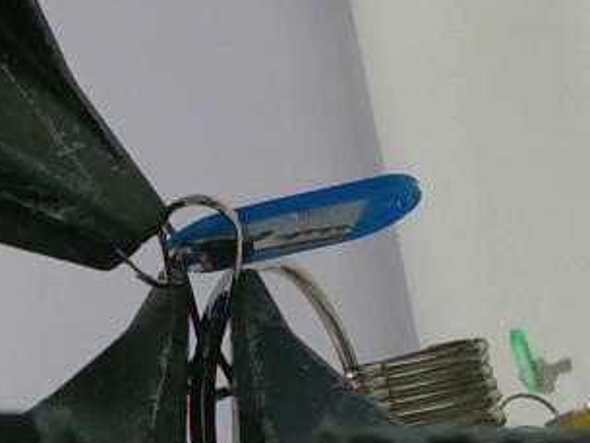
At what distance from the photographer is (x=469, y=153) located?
62.5cm

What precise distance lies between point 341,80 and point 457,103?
244 mm

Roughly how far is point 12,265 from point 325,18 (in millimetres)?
437

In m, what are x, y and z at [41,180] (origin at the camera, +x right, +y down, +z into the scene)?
(-0.036, -0.006, 0.104)

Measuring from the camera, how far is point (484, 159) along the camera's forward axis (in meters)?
0.60

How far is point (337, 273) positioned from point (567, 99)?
388 mm

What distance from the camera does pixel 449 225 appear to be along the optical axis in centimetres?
68.3

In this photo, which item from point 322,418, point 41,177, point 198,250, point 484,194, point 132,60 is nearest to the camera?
point 322,418

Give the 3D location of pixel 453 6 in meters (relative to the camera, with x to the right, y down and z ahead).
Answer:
(0.124, -0.170, 0.606)

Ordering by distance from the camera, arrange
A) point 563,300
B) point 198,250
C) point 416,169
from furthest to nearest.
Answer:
point 416,169 > point 563,300 > point 198,250

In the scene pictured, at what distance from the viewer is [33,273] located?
30.11 inches

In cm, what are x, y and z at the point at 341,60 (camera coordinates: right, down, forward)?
(5.1, -18.1, 85.3)

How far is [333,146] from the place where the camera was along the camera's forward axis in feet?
2.76

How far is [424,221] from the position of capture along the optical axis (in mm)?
742

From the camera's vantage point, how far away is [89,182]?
0.11 meters

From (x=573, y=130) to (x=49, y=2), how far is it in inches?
22.56

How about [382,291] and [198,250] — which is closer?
[198,250]

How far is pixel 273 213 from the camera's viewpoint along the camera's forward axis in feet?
0.42

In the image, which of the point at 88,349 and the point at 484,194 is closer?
the point at 88,349

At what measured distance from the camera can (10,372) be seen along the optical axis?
75.0 cm

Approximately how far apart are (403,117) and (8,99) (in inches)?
25.92

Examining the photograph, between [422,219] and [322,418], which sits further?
[422,219]

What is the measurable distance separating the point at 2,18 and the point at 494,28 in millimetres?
482
